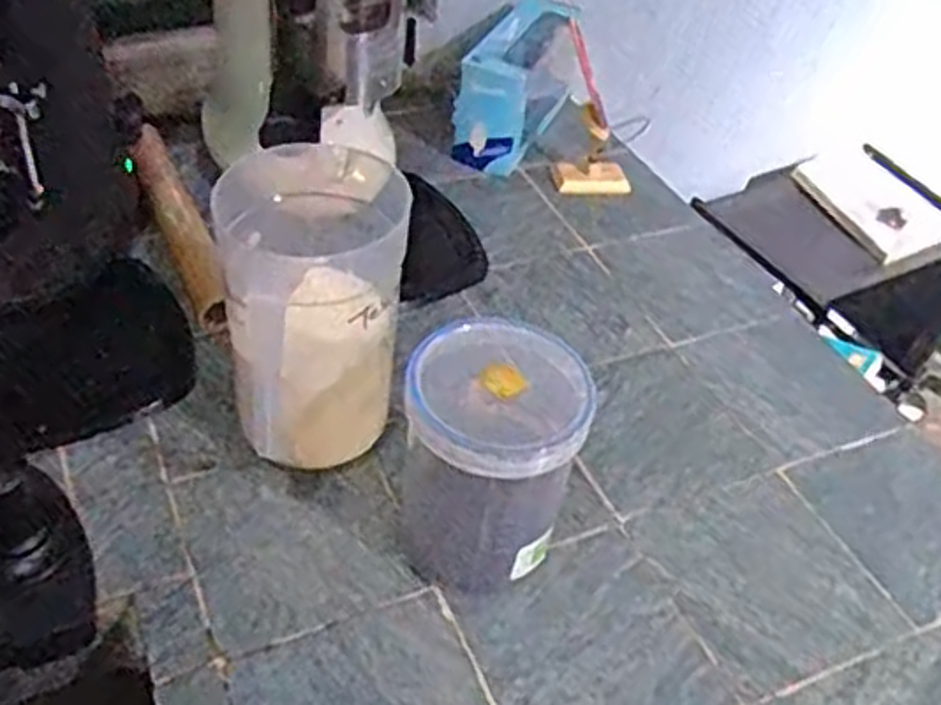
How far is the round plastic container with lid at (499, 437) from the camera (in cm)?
66.9
